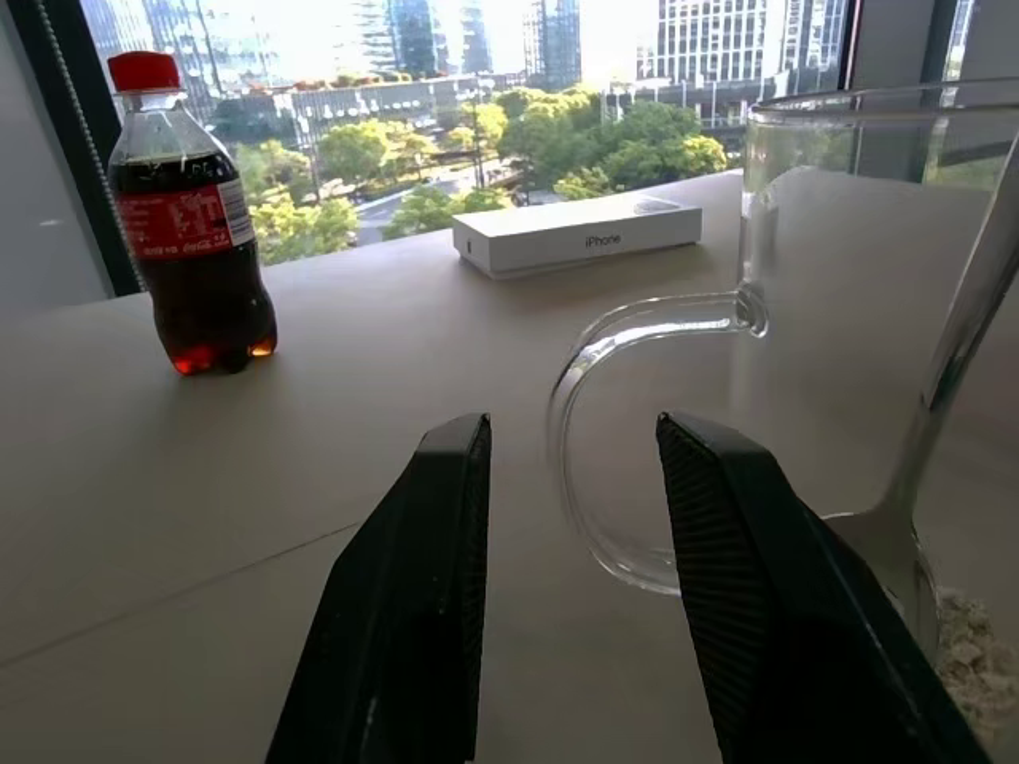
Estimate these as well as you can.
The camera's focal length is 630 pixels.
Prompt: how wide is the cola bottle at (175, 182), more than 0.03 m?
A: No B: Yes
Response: B

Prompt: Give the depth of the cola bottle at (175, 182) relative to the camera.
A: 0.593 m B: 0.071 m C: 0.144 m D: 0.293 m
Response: D

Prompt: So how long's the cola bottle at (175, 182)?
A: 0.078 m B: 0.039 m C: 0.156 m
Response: C

